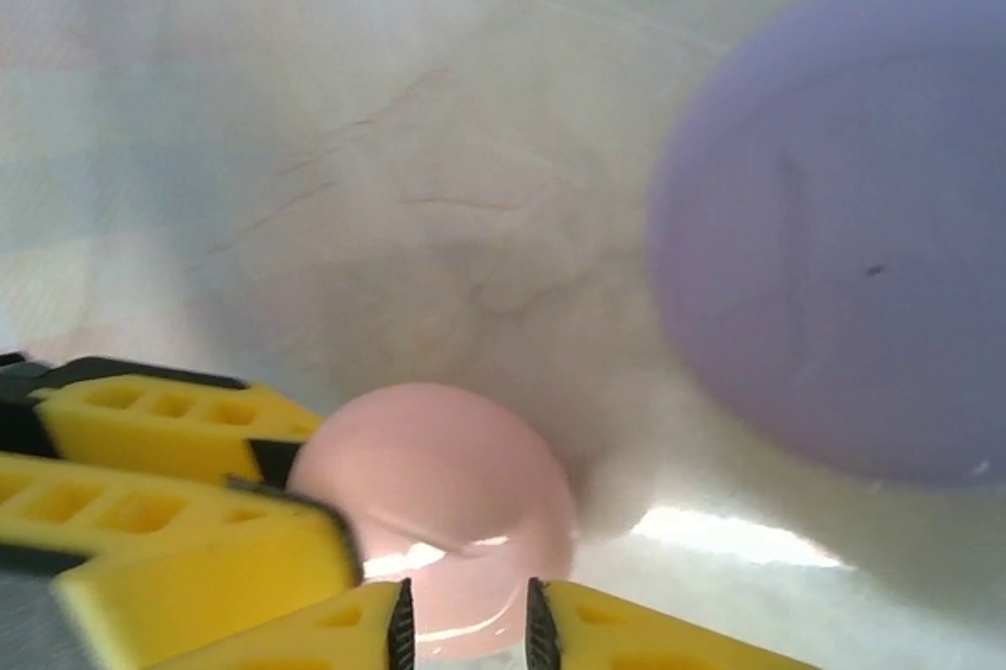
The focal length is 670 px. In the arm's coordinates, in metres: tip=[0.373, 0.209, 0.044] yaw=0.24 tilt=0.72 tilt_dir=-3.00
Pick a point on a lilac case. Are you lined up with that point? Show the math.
Lilac case: pixel (838, 245)
Where the gripper would land if it went straight down: (535, 558)
Gap right in the image ≈ 0.034 m
Gap up in the image ≈ 0.054 m
Image right, in the arm's axes = (cos(yaw), sin(yaw)) = (cos(0.24), sin(0.24)) = (0.971, 0.238)
Image up, in the arm's axes = (-sin(yaw), cos(yaw)) = (-0.238, 0.971)
Move = gap right × image right + gap up × image up = 0.034 × (0.971, 0.238) + 0.054 × (-0.238, 0.971) = (0.020, 0.061) m
New position = tip + move = (0.373, 0.209) + (0.020, 0.061) = (0.393, 0.270) m
Distance to move = √(0.020² + 0.061²) = 0.064 m
Lined up (within 0.02 m)? 0.064 ≥ 0.02, so no
